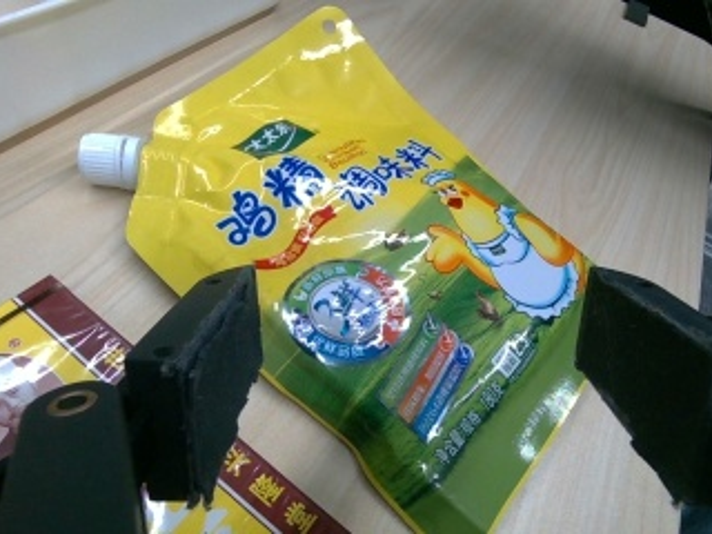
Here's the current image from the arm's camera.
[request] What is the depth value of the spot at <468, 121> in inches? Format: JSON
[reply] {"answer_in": 10.8}
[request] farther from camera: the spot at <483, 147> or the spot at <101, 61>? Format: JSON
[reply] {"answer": "spot at <483, 147>"}
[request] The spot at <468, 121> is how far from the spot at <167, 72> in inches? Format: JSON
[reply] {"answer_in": 6.4}
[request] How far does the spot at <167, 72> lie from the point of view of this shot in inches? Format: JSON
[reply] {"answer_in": 9.7}
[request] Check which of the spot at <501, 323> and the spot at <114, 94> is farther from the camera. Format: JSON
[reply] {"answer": "spot at <114, 94>"}
